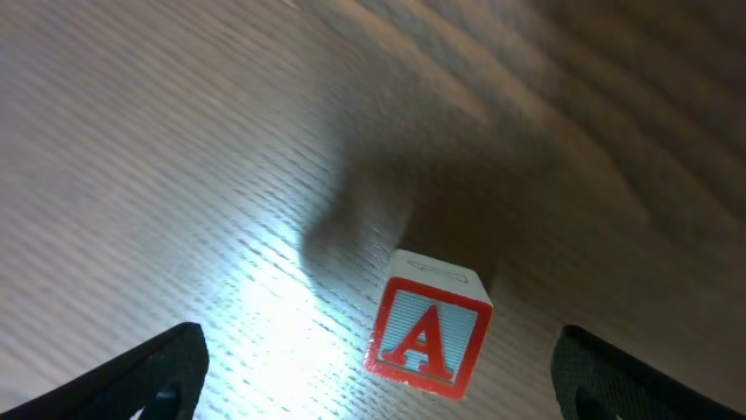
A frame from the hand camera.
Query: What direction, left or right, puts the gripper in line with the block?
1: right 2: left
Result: 1
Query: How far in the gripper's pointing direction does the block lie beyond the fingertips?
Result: 0.7 cm
